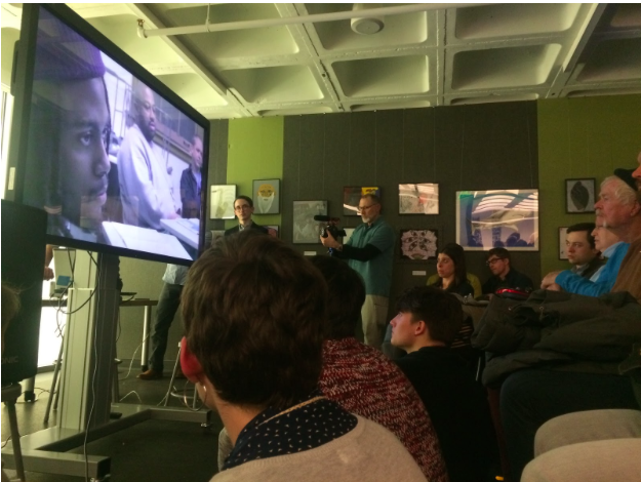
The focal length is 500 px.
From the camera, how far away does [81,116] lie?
6.73ft

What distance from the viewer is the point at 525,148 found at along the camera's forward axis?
4664mm

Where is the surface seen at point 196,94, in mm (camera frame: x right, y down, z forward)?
(-1209, -1424, 4875)

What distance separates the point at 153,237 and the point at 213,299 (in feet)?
6.80

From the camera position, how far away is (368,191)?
491 cm

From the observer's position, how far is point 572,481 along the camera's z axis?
793 millimetres

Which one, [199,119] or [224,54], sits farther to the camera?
[224,54]

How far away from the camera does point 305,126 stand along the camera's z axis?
5.14 meters

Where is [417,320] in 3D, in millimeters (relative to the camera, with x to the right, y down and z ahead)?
(348, 284, 1786)

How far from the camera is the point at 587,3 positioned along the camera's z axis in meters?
3.13

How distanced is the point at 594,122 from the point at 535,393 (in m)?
3.85

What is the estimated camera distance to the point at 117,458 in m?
2.26

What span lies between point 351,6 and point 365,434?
135 inches

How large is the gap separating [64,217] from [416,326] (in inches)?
55.9

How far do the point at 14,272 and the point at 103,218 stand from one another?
28.5 inches

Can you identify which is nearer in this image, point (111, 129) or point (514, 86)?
point (111, 129)

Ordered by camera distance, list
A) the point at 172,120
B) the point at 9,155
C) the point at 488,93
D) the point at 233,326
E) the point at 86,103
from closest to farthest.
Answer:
the point at 233,326 → the point at 9,155 → the point at 86,103 → the point at 172,120 → the point at 488,93

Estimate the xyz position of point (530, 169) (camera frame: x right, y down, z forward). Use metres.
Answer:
(1.95, -0.66, 4.63)

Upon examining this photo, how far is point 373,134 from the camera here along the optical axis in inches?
196

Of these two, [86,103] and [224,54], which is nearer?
[86,103]

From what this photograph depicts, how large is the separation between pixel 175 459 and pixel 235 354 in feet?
6.20

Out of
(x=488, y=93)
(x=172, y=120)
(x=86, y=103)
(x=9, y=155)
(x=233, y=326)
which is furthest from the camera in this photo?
(x=488, y=93)

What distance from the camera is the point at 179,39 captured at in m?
3.77
